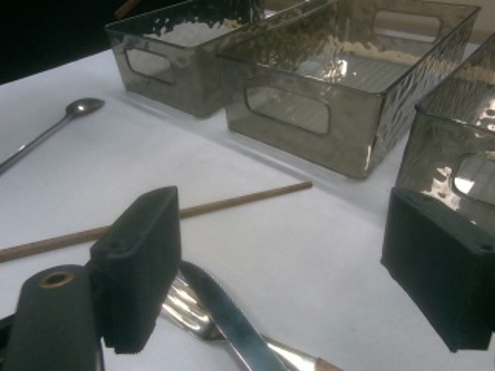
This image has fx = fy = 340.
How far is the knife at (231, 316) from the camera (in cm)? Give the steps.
Physical size ≈ 1.4 cm
Edges: (218, 327), (240, 310)
Size in the image = √((240 - 218)² + (327 - 310)²) = 28 px
Distance from the camera = focal length · physical size / size in the image = 340 · 1.4 / 28 = 17.0 cm
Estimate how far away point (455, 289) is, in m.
0.072
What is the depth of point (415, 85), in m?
0.269
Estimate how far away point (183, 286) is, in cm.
20.6
